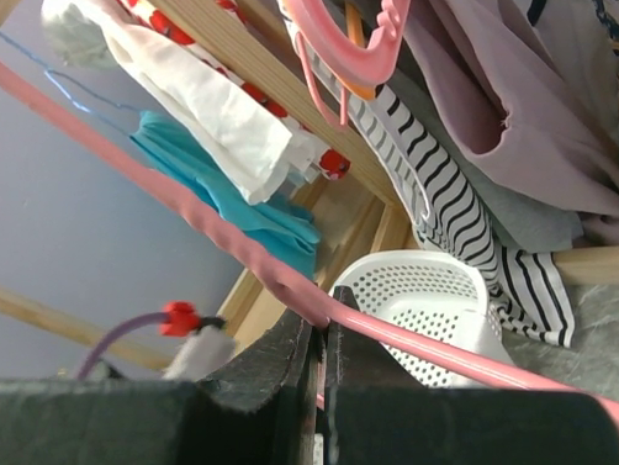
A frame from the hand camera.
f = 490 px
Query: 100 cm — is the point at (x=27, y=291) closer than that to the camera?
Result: yes
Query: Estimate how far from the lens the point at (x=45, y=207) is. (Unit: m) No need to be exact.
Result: about 0.77 m
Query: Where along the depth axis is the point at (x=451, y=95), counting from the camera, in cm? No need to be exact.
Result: about 31 cm
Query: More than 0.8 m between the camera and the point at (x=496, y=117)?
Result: no
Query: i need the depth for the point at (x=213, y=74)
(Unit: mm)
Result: about 502 mm
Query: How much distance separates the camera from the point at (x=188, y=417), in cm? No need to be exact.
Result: about 3 cm
